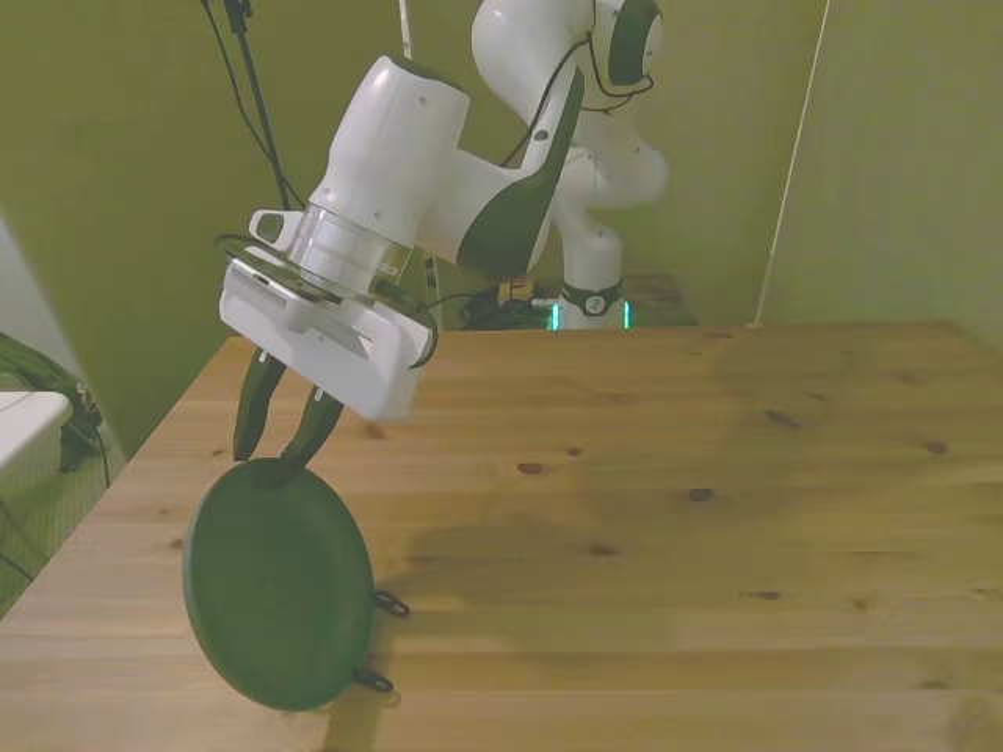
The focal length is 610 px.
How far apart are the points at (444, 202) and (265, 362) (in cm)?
19.7
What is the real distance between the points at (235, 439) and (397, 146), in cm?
27.2
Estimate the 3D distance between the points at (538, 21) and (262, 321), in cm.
38.7
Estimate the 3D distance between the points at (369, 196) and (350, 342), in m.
0.11
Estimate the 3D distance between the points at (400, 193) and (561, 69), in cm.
25.5
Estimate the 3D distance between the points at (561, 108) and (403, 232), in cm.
22.9
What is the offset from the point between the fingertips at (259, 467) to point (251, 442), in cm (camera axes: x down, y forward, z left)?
-1.9, 1.5, 1.3
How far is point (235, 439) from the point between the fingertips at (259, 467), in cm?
3.0
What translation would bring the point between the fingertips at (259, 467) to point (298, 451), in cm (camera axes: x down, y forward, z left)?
-1.7, -3.2, -4.3
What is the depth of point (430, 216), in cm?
51.1
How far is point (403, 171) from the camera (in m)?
0.43
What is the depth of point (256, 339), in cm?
49.4
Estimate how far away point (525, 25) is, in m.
0.58
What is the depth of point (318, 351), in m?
0.46
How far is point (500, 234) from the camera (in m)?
0.50
